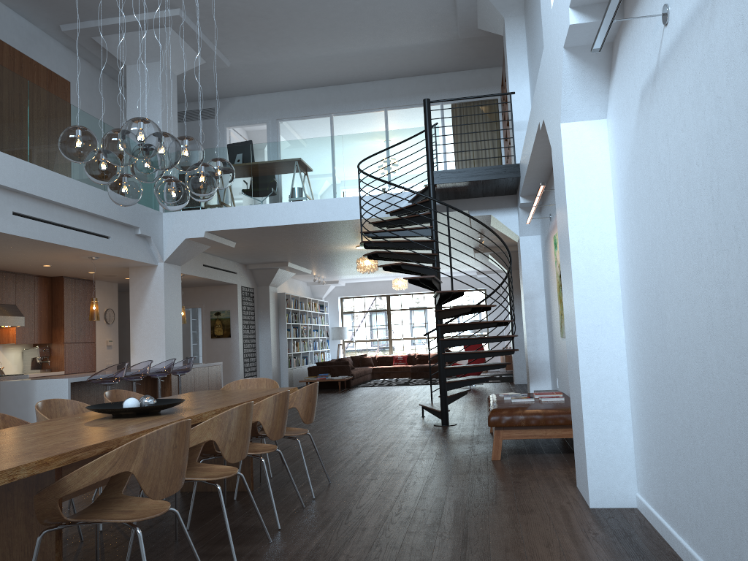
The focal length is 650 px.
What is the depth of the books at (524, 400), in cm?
657.6
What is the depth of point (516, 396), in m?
6.826
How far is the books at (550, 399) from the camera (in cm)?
650.5
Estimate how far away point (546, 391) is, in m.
7.120
